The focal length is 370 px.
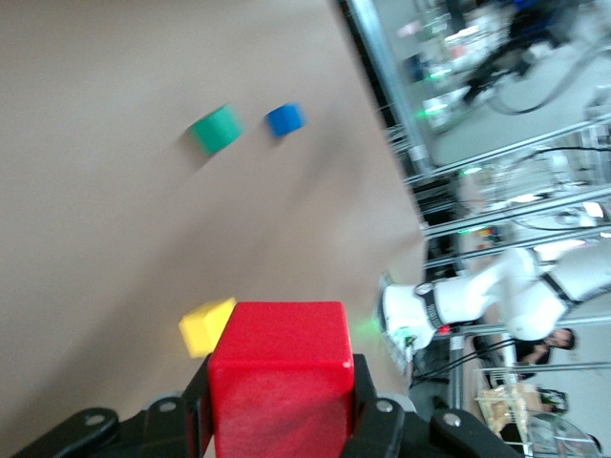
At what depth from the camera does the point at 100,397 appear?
0.370 m

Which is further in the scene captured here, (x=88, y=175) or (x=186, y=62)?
(x=186, y=62)

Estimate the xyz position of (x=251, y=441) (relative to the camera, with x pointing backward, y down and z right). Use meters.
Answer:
(-0.128, 0.073, -0.020)

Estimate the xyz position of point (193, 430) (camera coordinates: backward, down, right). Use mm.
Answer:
(-118, 64, -37)

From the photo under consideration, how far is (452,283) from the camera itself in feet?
3.171

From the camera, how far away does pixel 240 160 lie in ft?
2.108

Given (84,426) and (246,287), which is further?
(246,287)

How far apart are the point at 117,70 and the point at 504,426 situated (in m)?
2.363

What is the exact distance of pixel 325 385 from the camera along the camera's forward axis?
0.404 feet

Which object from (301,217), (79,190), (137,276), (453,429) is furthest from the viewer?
(301,217)

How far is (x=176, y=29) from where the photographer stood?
578 mm

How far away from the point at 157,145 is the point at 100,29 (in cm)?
15.5

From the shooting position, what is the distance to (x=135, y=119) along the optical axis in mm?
475

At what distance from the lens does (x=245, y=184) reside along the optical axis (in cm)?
64.1

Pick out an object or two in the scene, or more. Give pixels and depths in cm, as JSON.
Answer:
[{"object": "red block", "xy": [278, 352], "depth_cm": 12.7}]

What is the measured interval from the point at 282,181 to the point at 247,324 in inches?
24.24

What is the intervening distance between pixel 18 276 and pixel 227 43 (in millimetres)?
535

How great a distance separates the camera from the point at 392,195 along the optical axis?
4.525 ft
